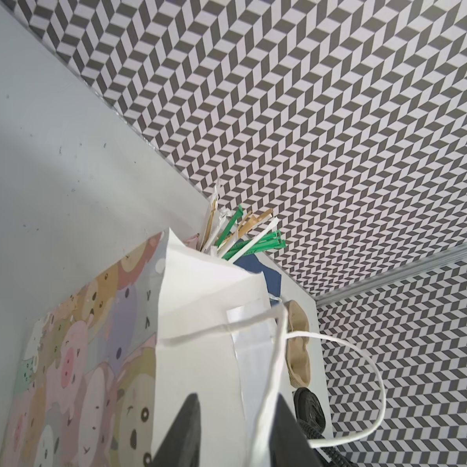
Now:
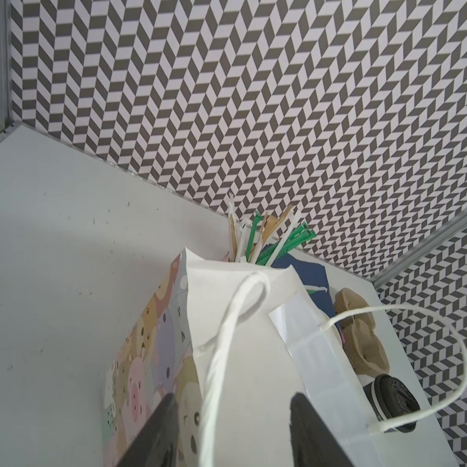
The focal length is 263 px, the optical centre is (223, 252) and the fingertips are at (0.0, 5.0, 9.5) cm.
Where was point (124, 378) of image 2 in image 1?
[58, 337]
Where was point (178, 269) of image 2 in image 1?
[157, 249]
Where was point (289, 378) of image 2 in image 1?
[231, 382]
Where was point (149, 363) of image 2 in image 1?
[95, 334]
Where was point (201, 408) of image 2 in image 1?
[153, 405]
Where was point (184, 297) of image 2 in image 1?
[158, 282]
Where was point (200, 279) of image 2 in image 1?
[175, 264]
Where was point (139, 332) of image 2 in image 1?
[90, 296]
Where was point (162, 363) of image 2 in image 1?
[113, 340]
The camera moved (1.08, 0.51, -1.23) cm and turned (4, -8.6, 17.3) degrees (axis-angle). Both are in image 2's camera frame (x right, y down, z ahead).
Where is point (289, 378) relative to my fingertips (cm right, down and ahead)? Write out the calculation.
Same point in image 1: (231, 382)
Lens distortion: small, but non-square pixels can throw off triangulation
Depth by eye ≈ 25.5 cm
Right of the camera ≈ 6.3 cm
Down from the camera ≈ 11.4 cm
Offset = (right, down, depth) - fingertips = (6.3, 11.4, 25.5) - (0.0, 5.0, 9.5) = (6.3, 6.4, 16.0) cm
Would the fingertips close on that exact spot? no
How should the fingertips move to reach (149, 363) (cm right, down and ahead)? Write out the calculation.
Same point in image 1: (95, 334)
Lens distortion: small, but non-square pixels can throw off triangulation
Depth by eye ≈ 19.3 cm
Right of the camera ≈ -5.5 cm
Down from the camera ≈ 7.7 cm
Offset = (right, down, depth) - fingertips = (-5.5, 7.7, 19.3) - (0.0, 5.0, 9.5) = (-5.5, 2.7, 9.8) cm
Would the fingertips close on that exact spot? no
